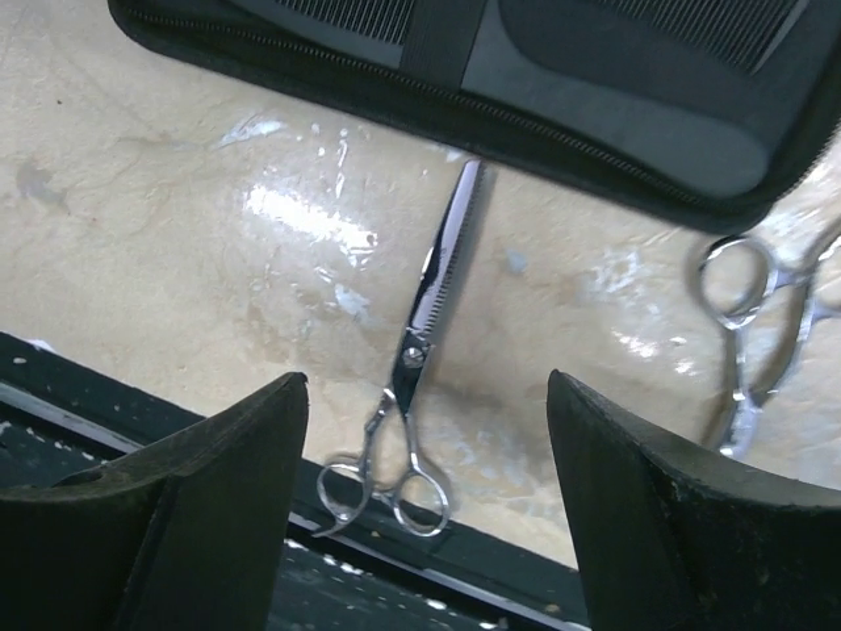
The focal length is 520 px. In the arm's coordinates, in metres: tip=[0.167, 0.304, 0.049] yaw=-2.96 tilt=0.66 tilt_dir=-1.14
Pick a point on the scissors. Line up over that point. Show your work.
Scissors: at (448, 257)
Going straight down, the gripper lands at: (449, 345)
Gap right in the image ≈ 0.000 m
Gap up in the image ≈ 0.033 m
Image right, in the arm's axes = (cos(yaw), sin(yaw)) = (cos(-2.96), sin(-2.96)) = (-0.984, -0.181)
Image up, in the arm's axes = (-sin(yaw), cos(yaw)) = (0.181, -0.984)
Move = gap right × image right + gap up × image up = 0.000 × (-0.984, -0.181) + 0.033 × (0.181, -0.984) = (0.006, -0.032) m
Goal = tip + move = (0.167, 0.304) + (0.006, -0.032) = (0.173, 0.272) m
Distance to move = √(0.006² + (-0.032)²) = 0.033 m
Already lined up (within 0.02 m)? 0.033 ≥ 0.02, so no
